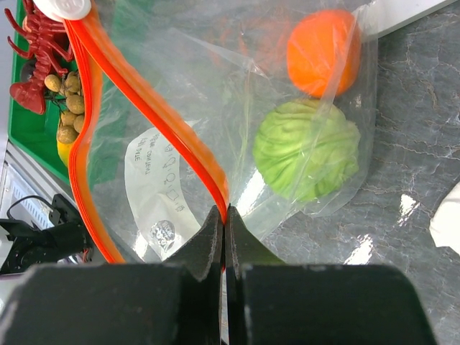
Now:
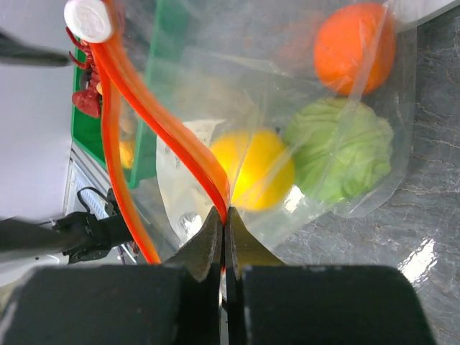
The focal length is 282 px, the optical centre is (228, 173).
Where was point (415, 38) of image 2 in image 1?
[376, 49]
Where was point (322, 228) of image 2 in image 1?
[288, 229]
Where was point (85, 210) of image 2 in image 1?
[25, 219]
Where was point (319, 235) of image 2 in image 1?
[286, 236]
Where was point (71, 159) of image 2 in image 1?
[6, 163]
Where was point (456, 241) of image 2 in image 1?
[410, 235]
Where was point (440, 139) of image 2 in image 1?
[395, 143]
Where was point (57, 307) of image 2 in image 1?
on the gripper
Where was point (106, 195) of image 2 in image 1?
[50, 202]
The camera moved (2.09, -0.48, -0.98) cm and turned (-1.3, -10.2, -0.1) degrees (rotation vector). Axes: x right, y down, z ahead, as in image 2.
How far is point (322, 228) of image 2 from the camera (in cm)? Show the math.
In image 1: (288, 229)
Lens distortion: small
Corrected for the turn = (288, 229) rotated by (1.3, 10.2, 0.1) degrees = (343, 225)
Parallax in x = 343 − 322 = 21 px
Pixels from centre = 343 − 228 = 115 px
Depth = (focal length × move right − pixels from centre × move ahead) ÷ parallax = (282 × 2.09 − 115 × (-0.98)) ÷ 21 = (589.38 − (-112.7)) ÷ 21 = 702.08 ÷ 21 = 33.4 cm
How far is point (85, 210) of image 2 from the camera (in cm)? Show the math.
In image 1: (25, 219)
Lens distortion: small
Corrected for the turn = (25, 219) rotated by (1.3, 10.2, 0.1) degrees = (94, 208)
Parallax in x = 94 − 85 = 9 px, too small to triangulate
Estimated depth ≈ 74.9 cm
